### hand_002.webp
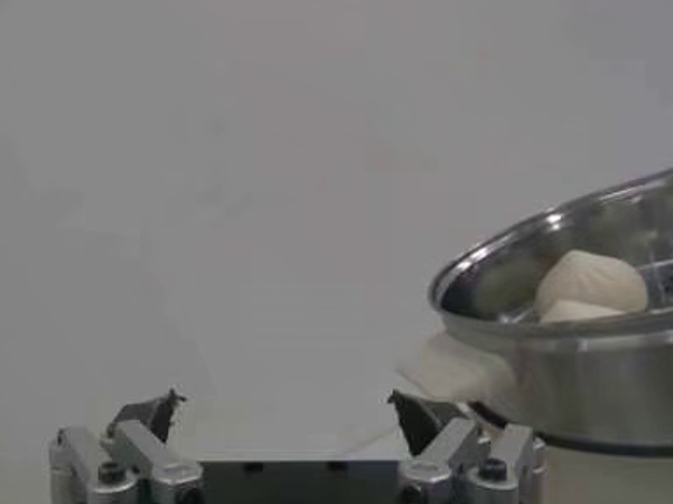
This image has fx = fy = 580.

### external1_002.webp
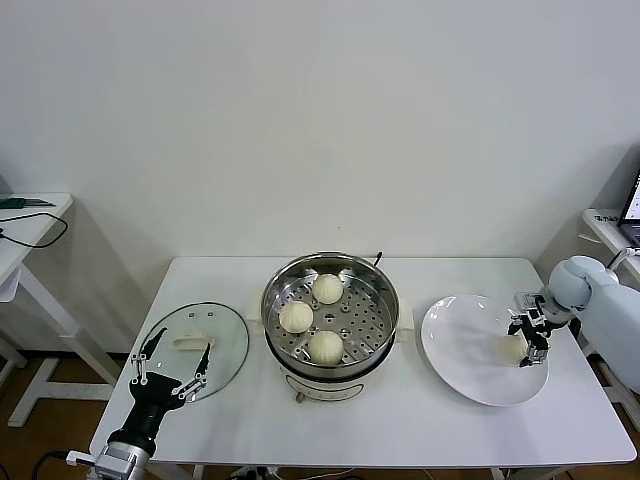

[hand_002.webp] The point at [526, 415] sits 343 mm from the camera.
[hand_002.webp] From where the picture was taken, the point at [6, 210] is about 570 mm away.
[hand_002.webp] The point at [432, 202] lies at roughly 711 mm from the camera.
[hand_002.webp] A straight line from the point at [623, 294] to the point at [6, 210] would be 573 mm long.
